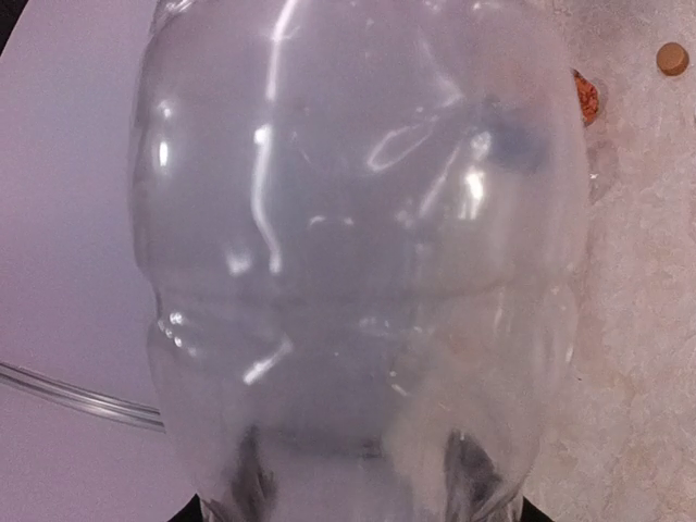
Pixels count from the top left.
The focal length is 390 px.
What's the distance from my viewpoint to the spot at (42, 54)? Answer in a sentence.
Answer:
The distance between the lens and the spot at (42, 54) is 48.0 centimetres.
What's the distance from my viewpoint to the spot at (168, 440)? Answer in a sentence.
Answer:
The distance between the lens and the spot at (168, 440) is 55.1 centimetres.
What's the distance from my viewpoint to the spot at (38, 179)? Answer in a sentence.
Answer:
The distance between the lens and the spot at (38, 179) is 49.6 centimetres.
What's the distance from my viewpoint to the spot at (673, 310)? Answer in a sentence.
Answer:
The distance between the lens and the spot at (673, 310) is 25.5 centimetres.
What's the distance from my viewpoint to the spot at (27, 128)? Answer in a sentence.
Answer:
The distance between the lens and the spot at (27, 128) is 48.8 centimetres.
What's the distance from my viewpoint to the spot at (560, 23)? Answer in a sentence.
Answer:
The distance between the lens and the spot at (560, 23) is 45.6 centimetres.
